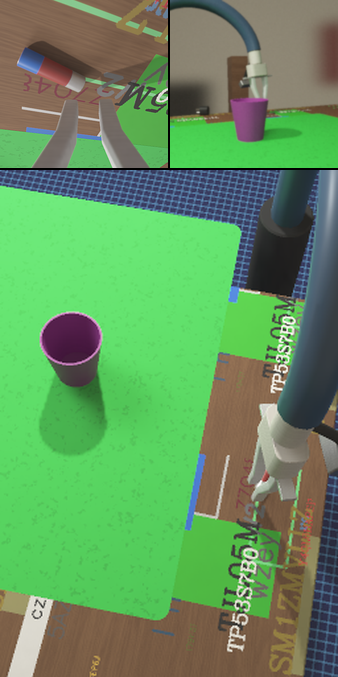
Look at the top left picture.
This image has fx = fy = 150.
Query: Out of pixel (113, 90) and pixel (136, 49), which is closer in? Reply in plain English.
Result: In this photo, of pixel (113, 90) and pixel (136, 49), the one closer to the camera is pixel (136, 49).
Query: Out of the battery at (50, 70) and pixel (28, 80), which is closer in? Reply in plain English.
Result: In this photo, of the battery at (50, 70) and pixel (28, 80), the one closer to the camera is the battery at (50, 70).
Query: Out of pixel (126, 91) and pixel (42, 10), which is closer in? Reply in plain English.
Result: In this photo, of pixel (126, 91) and pixel (42, 10), the one closer to the camera is pixel (42, 10).
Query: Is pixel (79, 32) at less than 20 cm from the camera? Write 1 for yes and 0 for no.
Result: 1
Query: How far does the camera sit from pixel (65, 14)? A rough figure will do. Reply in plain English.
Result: In camera coordinates, pixel (65, 14) has a depth of 10 cm.
